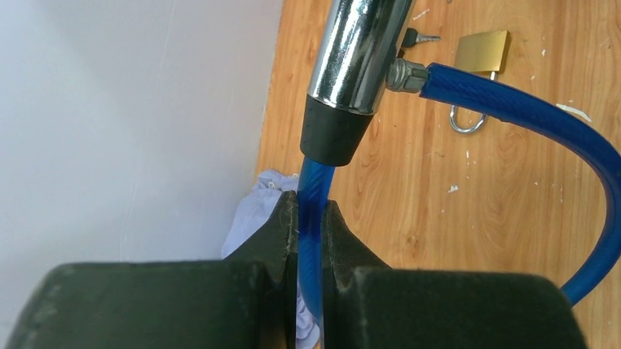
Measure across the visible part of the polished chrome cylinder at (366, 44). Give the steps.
Real size ≈ 2.2 cm
Edge pixels: (324, 31), (396, 54)
Apparent size = sqrt((396 - 324)^2 + (54 - 31)^2) = 76 px
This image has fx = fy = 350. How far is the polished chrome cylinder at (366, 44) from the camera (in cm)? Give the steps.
Distance = focal length * real size / apparent size = 350 * 2.2 / 76 = 10.1 cm
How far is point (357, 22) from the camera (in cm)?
9.8
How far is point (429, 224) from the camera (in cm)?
41.8
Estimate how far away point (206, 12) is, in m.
0.73
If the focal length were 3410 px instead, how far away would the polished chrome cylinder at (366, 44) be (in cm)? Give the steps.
Distance = focal length * real size / apparent size = 3410 * 2.2 / 76 = 98.7 cm
